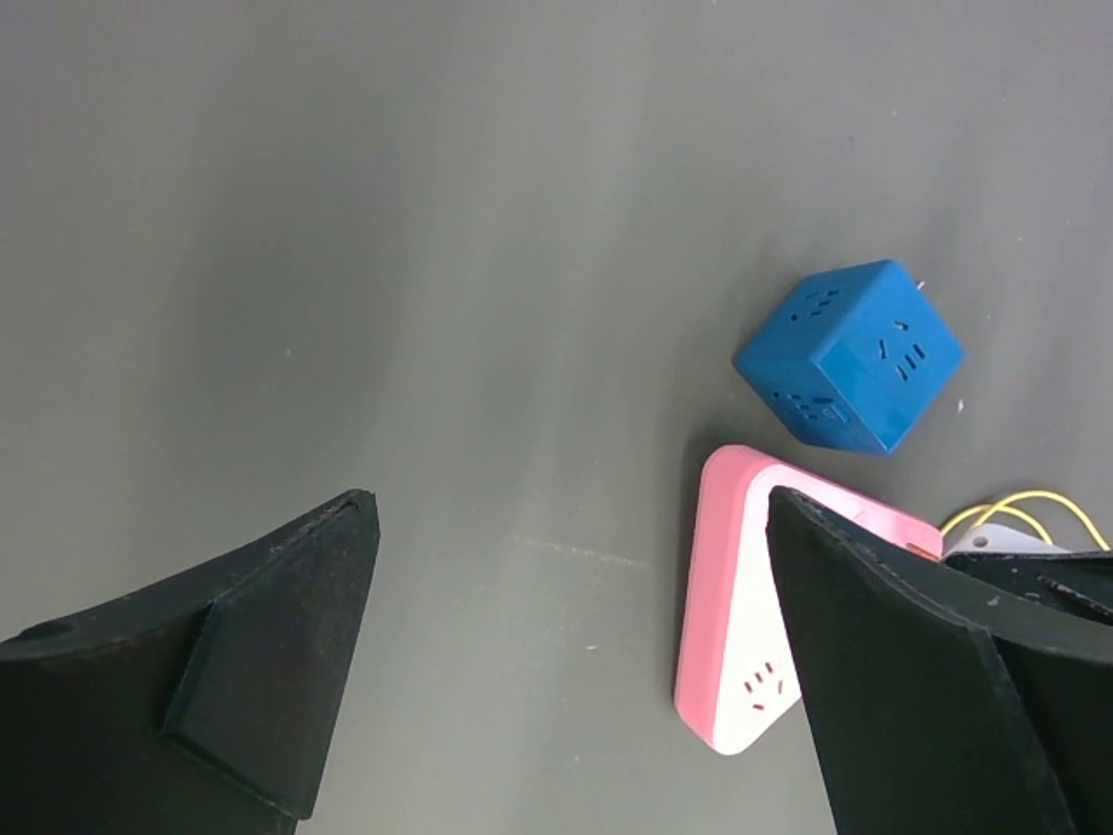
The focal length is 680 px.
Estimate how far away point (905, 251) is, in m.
0.348
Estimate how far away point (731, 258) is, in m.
0.316
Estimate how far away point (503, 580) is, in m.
0.291
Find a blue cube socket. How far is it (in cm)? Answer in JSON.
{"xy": [856, 355], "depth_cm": 27.1}
